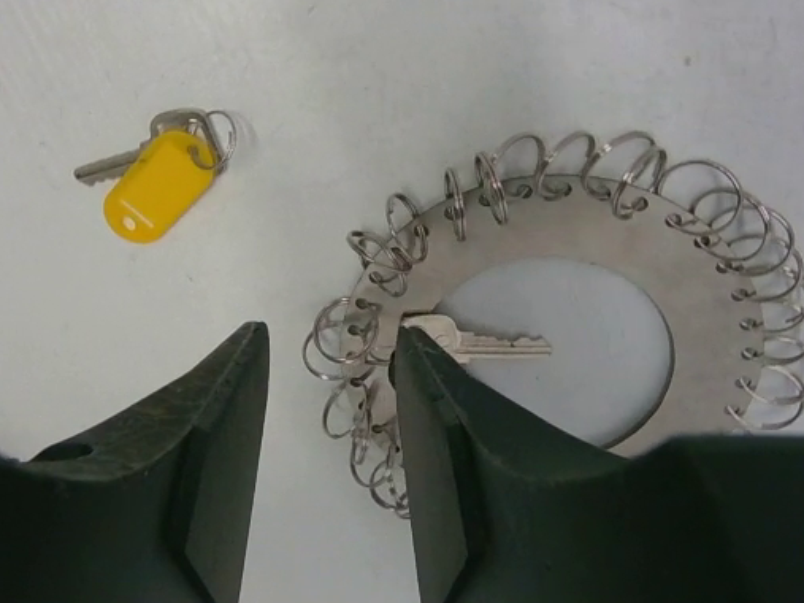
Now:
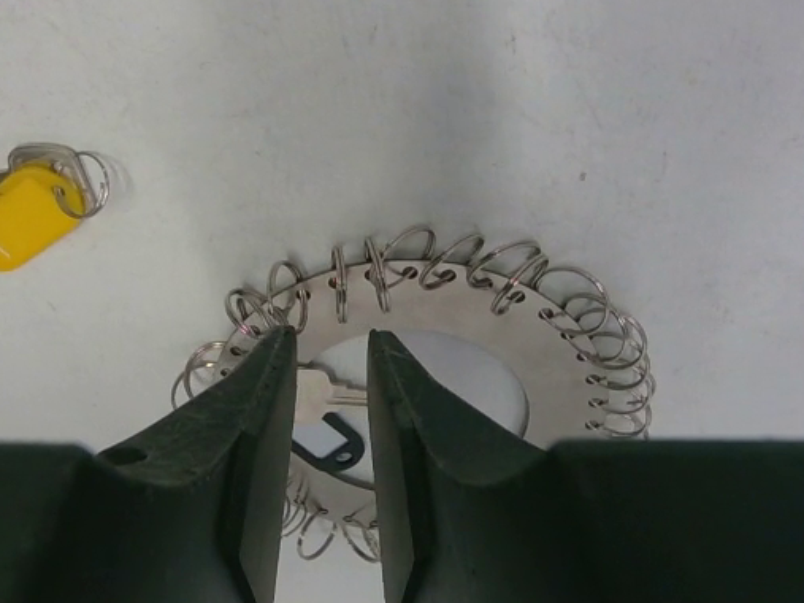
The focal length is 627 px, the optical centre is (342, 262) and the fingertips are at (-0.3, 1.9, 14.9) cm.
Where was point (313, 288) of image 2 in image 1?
[430, 222]
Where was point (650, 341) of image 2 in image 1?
[800, 240]
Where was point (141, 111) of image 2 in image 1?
[261, 64]
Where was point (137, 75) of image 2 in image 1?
[255, 30]
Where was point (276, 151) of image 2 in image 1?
[383, 84]
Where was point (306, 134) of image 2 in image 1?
[409, 60]
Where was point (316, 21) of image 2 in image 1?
out of view
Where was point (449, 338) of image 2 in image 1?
[573, 263]
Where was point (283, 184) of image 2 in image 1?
[392, 117]
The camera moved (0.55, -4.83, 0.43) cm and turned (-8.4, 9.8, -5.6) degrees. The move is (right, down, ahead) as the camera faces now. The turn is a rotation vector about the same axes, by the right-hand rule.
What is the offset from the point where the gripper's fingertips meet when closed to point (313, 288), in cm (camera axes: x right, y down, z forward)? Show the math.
In image 1: (430, 222)
Lens distortion: small
With the camera's turn undone = (430, 222) rotated by (8.4, -9.8, 5.6) degrees = (331, 133)
Disparity in y = 133 − 288 = -155 px
Pixels from centre = 133 − 262 = -129 px
Depth = (focal length × move down − pixels from centre × move ahead) / disparity = (627 × (-4.83) − (-129) × 0.43) / (-155) = (-3028.41 − (-55.47)) / (-155) = -2972.94 / (-155) = 19.2 cm
Right of the camera = (x − centre x) × depth / focal length = (313 − 342) × 19.2 / 627 = -0.9 cm
Down from the camera = (y − centre y) × depth / focal length = (288 − 262) × 19.2 / 627 = 0.8 cm
From the fingertips = (right, down, depth) − fingertips = (-0.9, 0.8, 19.2) − (-0.3, 1.9, 14.9) = (-0.6, -1.1, 4.3) cm
Would the fingertips close on that exact spot? no
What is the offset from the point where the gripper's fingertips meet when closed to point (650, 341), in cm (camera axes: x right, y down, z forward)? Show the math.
In image 1: (800, 240)
Lens distortion: small
With the camera's turn undone = (800, 240) rotated by (8.4, -9.8, 5.6) degrees = (660, 190)
Disparity in y = 190 − 341 = -151 px
Pixels from centre = 190 − 262 = -72 px
Depth = (focal length × move down − pixels from centre × move ahead) / disparity = (627 × (-4.83) − (-72) × 0.43) / (-151) = (-3028.41 − (-30.96)) / (-151) = -2997.45 / (-151) = 19.9 cm
Right of the camera = (x − centre x) × depth / focal length = (650 − 342) × 19.9 / 627 = 9.8 cm
Down from the camera = (y − centre y) × depth / focal length = (341 − 262) × 19.9 / 627 = 2.5 cm
From the fingertips = (right, down, depth) − fingertips = (9.8, 2.5, 19.9) − (-0.3, 1.9, 14.9) = (10.1, 0.6, 5.0) cm
Would the fingertips close on that exact spot? no
